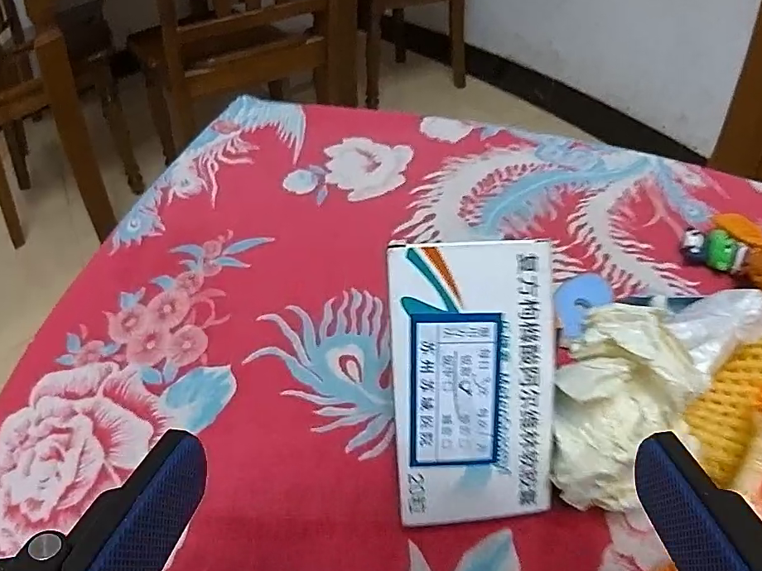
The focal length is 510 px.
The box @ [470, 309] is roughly 4.9 cm across.
